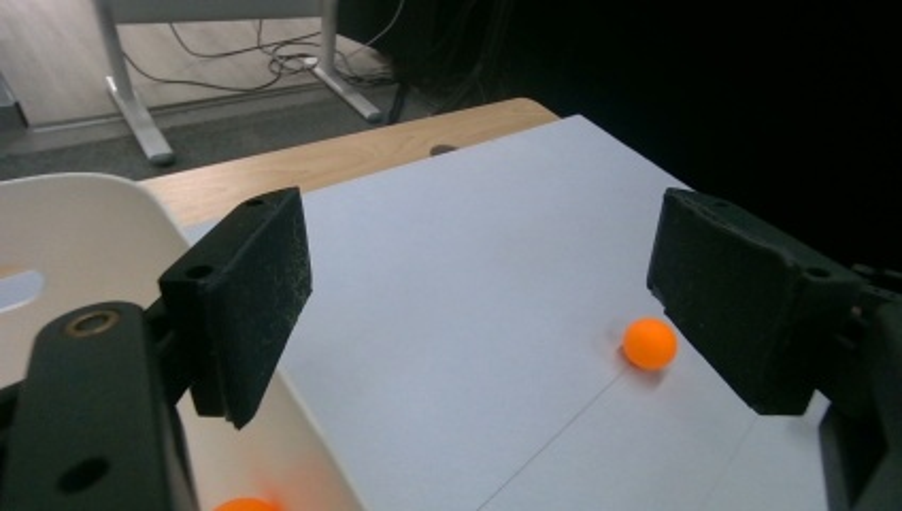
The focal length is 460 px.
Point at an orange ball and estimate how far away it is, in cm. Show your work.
Location: (649, 337)
Opposite edges: (630, 324), (669, 363)
Size in the image = sqrt((669 - 630)^2 + (363 - 324)^2) = 55 px
Real size: about 4.0 cm
Distance from the camera = focal length * real size / size in the image = 460 * 4.0 / 55 = 33.5 cm
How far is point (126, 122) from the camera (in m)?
1.544
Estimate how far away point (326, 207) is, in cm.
42.8
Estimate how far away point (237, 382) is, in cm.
7.5
